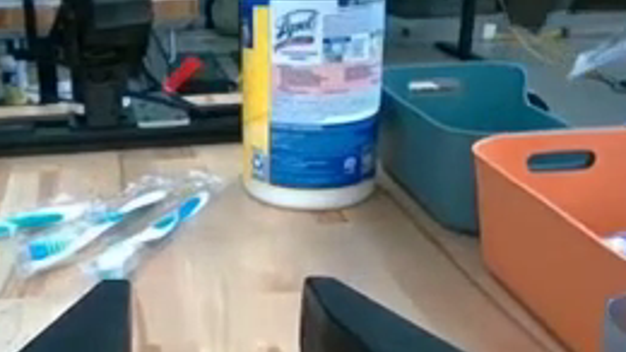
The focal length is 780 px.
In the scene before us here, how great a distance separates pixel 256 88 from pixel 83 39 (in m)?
0.200

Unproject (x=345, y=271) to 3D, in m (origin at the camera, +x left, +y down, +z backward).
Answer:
(-0.019, 0.062, -0.522)

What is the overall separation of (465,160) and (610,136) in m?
0.088

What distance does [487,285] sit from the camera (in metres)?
0.510

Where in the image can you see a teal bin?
(480, 121)

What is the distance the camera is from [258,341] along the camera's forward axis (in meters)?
0.438

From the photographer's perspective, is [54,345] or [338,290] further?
[338,290]

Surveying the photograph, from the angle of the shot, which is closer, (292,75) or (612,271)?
(612,271)

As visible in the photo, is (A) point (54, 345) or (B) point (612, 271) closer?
(A) point (54, 345)

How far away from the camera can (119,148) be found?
0.746 meters

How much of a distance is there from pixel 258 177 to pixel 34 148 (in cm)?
24.9

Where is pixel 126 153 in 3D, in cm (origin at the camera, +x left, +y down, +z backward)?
(18.1, -2.2, -74.1)

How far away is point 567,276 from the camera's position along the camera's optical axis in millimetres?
420

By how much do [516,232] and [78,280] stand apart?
266 millimetres

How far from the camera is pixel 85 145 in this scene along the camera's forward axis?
29.03 inches

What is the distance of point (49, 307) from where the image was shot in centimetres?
46.0

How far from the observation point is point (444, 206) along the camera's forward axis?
58.5 cm

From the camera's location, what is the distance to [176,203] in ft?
2.031
